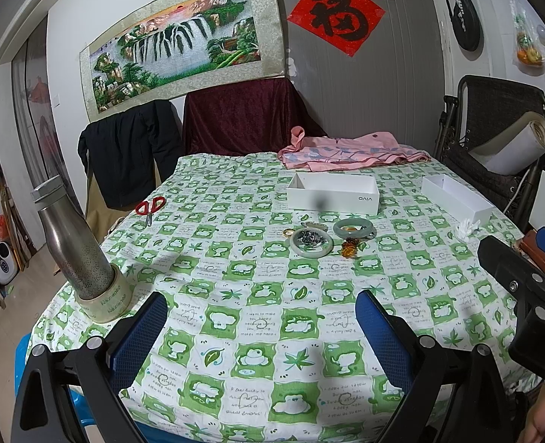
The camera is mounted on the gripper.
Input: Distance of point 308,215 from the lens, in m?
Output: 0.452 m
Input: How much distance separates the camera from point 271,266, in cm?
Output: 33.7 cm
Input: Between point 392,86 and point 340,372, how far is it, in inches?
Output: 43.2 in
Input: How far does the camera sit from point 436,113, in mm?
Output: 832 mm
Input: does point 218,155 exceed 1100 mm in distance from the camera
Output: No
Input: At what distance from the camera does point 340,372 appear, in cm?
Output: 18.9 cm
